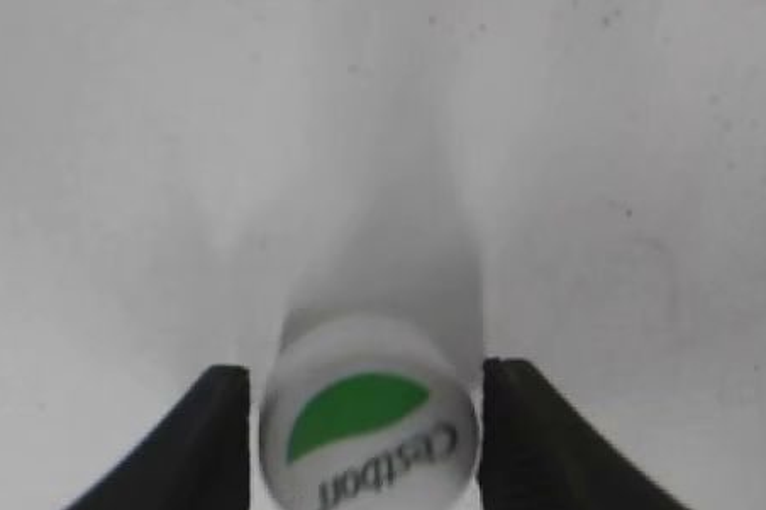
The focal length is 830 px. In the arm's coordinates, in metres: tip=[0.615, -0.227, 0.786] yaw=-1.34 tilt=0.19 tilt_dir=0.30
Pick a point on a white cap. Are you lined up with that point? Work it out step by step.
White cap: pixel (370, 453)
Spot straight below the gripper: (370, 424)
Gap right in the picture: about 0.000 m
Gap up in the picture: about 0.001 m
Picture right, in the arm's axes = (cos(yaw), sin(yaw)) = (cos(-1.34), sin(-1.34)) = (0.229, -0.973)
Picture up, in the arm's axes = (-sin(yaw), cos(yaw)) = (0.973, 0.229)
Move = gap right * picture right + gap up * picture up = 0.000 * (0.229, -0.973) + 0.001 * (0.973, 0.229) = (0.001, 0.000) m
Goal = tip + move = (0.615, -0.227) + (0.001, 0.000) = (0.616, -0.227) m
Length of the move = sqrt(0.001^2 + 0.000^2) = 0.001 m
Lined up (within 0.02 m)? 0.001 < 0.02, so yes
